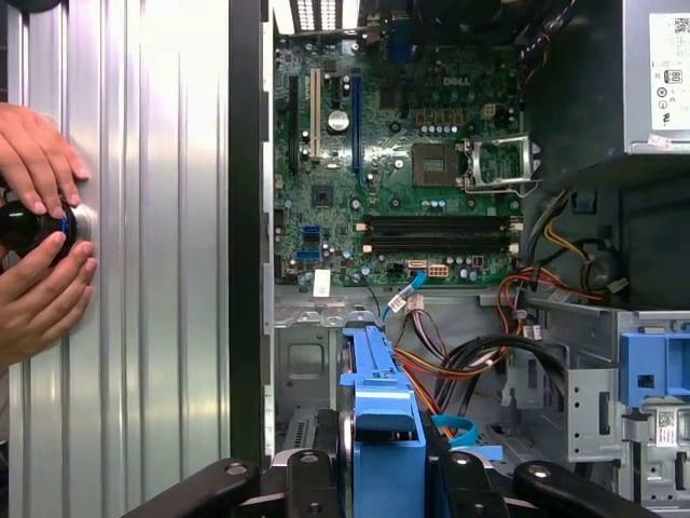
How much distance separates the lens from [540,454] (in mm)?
381

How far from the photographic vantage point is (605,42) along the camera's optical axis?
0.299m

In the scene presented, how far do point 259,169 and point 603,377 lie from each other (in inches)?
10.14

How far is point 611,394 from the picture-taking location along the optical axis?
0.275m

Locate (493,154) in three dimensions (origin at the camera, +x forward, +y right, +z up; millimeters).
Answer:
(420, 147, 109)

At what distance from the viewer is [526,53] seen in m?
0.412

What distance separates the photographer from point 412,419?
122 millimetres

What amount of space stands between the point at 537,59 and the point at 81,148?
0.459 meters

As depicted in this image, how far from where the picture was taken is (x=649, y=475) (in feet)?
0.913

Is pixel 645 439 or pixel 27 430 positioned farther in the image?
pixel 27 430

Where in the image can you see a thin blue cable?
(459, 433)

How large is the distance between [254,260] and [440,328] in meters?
0.236

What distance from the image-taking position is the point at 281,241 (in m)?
0.416

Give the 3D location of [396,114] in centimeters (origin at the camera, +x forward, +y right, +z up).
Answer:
(41.9, 5.0, 14.7)

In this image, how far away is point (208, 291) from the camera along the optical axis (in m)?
0.435

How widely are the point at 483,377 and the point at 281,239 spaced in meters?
0.247

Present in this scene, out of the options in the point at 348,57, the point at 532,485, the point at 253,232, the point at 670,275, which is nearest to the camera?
the point at 532,485

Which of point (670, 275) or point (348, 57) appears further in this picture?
point (348, 57)
